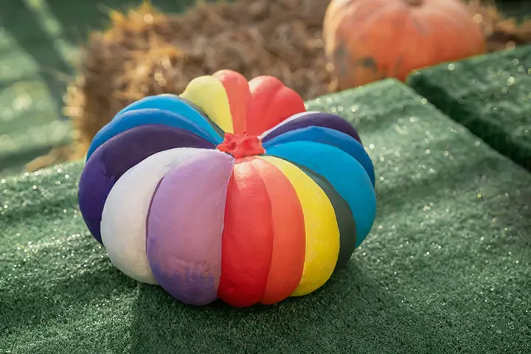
For the painted pumpkin @ (x=228, y=192), is its width over 600 mm?
No.
